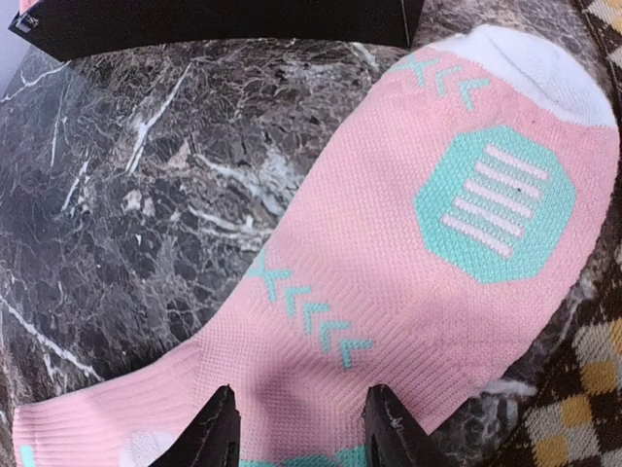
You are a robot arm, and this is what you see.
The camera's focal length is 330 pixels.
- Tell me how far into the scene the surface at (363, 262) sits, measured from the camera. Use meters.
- roughly 0.098 m
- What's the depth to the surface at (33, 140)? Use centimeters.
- roughly 23.8 cm
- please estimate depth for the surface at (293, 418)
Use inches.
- roughly 3.8 in
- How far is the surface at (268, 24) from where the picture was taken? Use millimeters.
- roughly 136 mm
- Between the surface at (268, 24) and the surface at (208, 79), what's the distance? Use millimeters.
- roughly 43 mm
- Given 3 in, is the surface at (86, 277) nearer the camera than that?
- no
